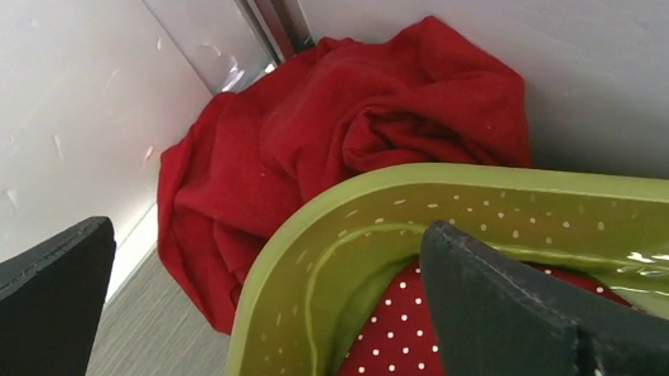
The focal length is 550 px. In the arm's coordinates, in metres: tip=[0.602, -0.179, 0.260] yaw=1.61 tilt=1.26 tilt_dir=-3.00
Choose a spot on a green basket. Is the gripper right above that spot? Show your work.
Green basket: pixel (301, 285)
Where the gripper would land: (366, 310)
Offset right in the picture ~ -0.018 m
Offset up in the picture ~ 0.003 m
Picture right, in the arm's axes = (cos(yaw), sin(yaw)) = (cos(1.61), sin(1.61)) = (-0.039, 0.999)
Picture up, in the arm's axes = (-sin(yaw), cos(yaw)) = (-0.999, -0.039)
Move = offset right * picture right + offset up * picture up = -0.018 * (-0.039, 0.999) + 0.003 * (-0.999, -0.039) = (-0.002, -0.018) m
New position = tip + move = (0.602, -0.179) + (-0.002, -0.018) = (0.600, -0.197) m
Length of the move = sqrt((-0.002)**2 + (-0.018)**2) = 0.018 m
Lined up (within 0.02 m)? 0.018 < 0.02, so yes
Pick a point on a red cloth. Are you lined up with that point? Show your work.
Red cloth: pixel (313, 146)
Where the gripper would land: (366, 310)
Offset right in the picture ~ -0.013 m
Offset up in the picture ~ 0.078 m
Picture right, in the arm's axes = (cos(yaw), sin(yaw)) = (cos(1.61), sin(1.61)) = (-0.039, 0.999)
Picture up, in the arm's axes = (-sin(yaw), cos(yaw)) = (-0.999, -0.039)
Move = offset right * picture right + offset up * picture up = -0.013 * (-0.039, 0.999) + 0.078 * (-0.999, -0.039) = (-0.077, -0.016) m
New position = tip + move = (0.602, -0.179) + (-0.077, -0.016) = (0.525, -0.195) m
Length of the move = sqrt((-0.077)**2 + (-0.016)**2) = 0.079 m
Lined up (within 0.02 m)? 0.079 >= 0.02, so no
